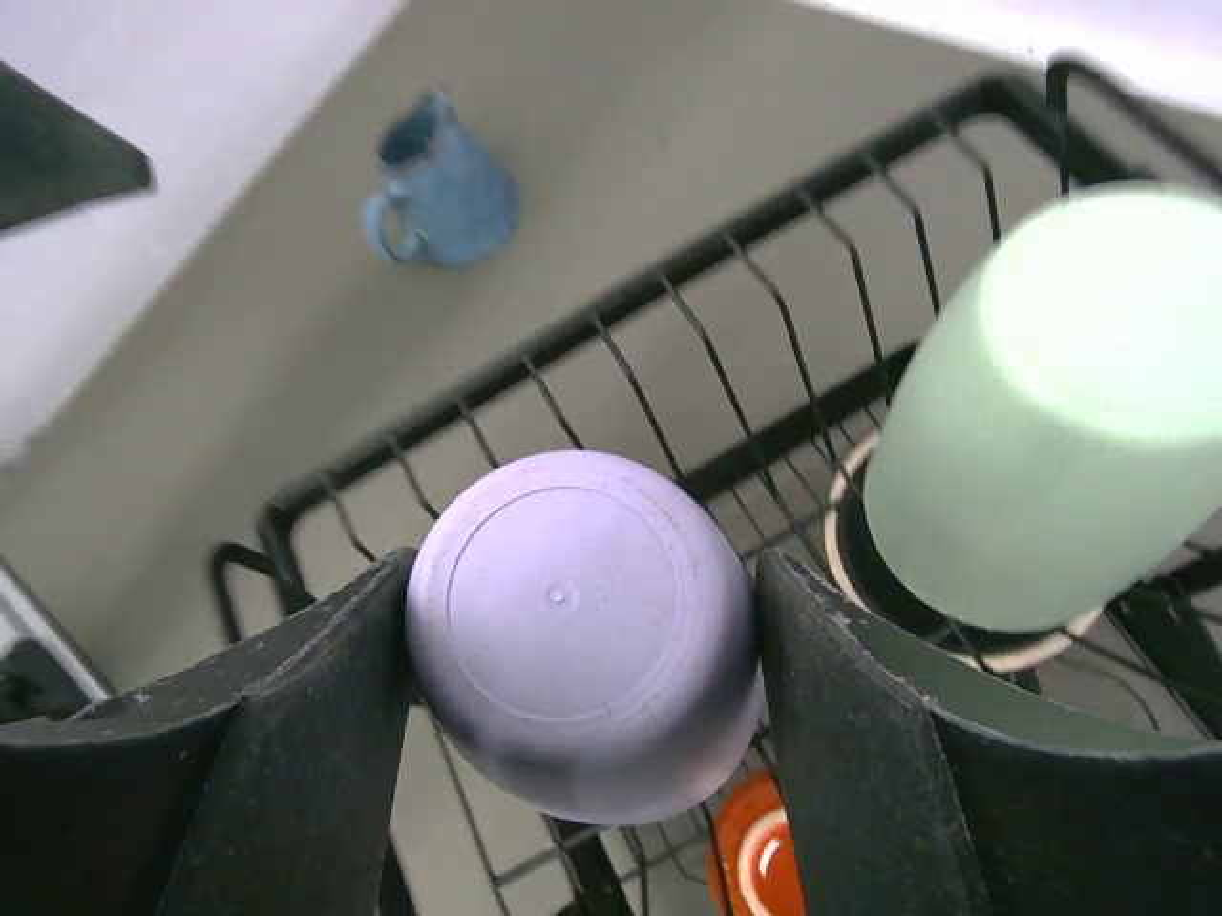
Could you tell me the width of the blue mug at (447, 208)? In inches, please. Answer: 4.1 in
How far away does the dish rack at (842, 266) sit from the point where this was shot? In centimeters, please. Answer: 47.9 cm
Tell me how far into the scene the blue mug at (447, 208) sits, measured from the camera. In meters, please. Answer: 0.516 m
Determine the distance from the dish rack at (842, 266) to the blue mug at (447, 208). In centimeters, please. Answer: 26.9 cm
